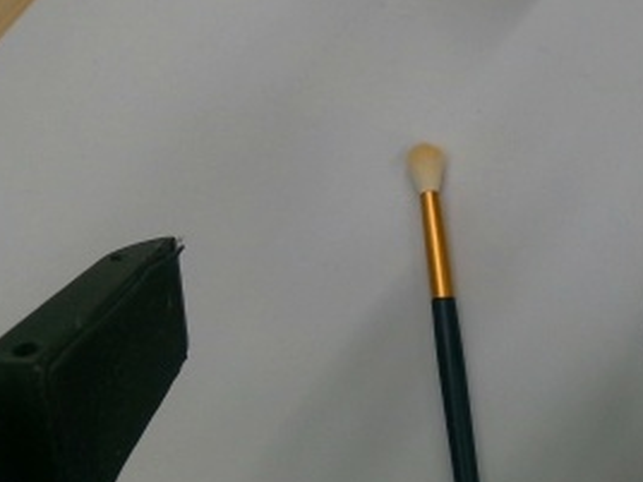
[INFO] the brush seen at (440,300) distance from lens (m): 0.161
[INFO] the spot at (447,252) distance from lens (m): 0.169
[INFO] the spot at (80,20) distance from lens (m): 0.251
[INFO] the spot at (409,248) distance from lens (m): 0.174
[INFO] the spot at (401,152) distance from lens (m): 0.184
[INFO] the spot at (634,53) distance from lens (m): 0.167
